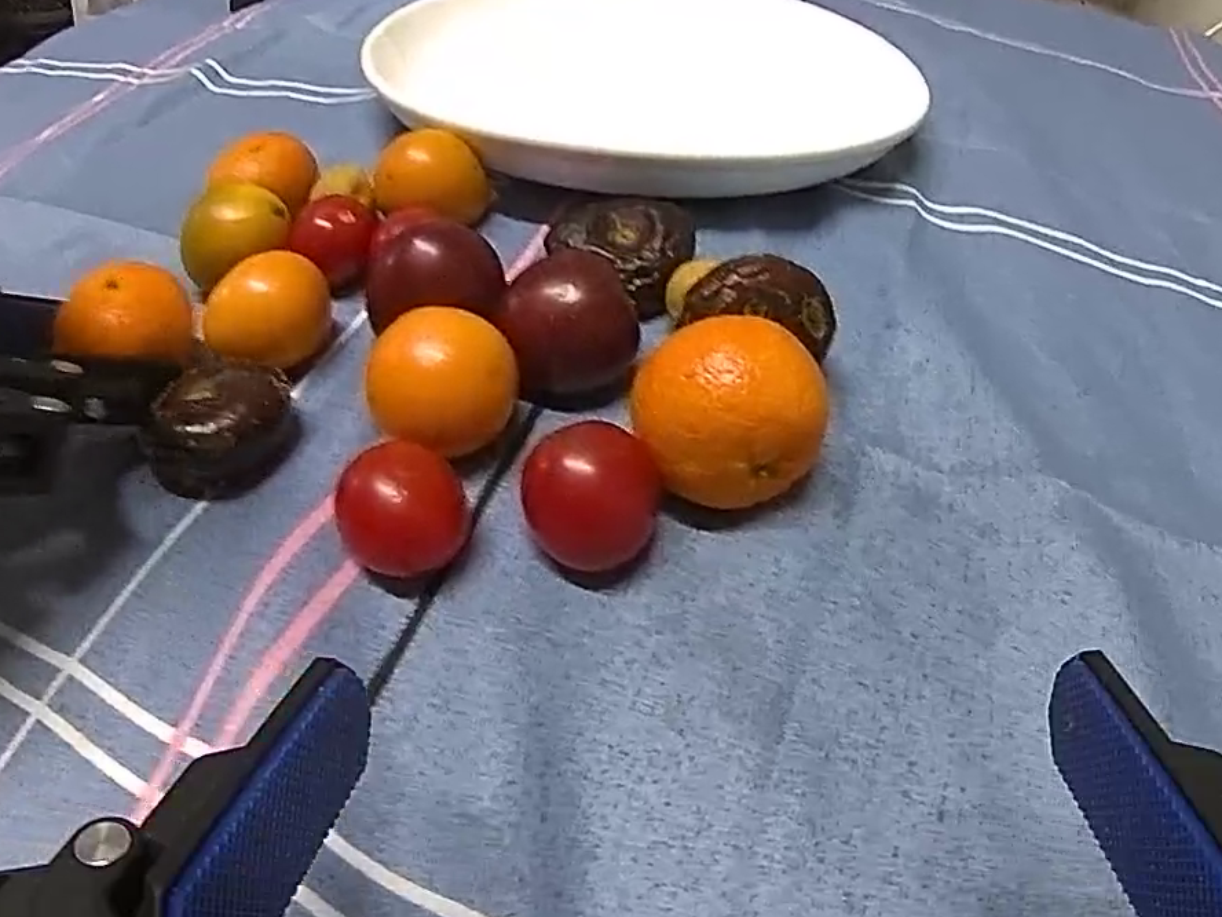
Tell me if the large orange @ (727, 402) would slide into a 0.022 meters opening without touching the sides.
no

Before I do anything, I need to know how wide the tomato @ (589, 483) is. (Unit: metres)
0.030 meters

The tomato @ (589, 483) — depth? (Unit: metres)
0.175 meters

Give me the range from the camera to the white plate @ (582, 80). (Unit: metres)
0.381 meters

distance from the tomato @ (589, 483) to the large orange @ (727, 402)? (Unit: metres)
0.034 meters

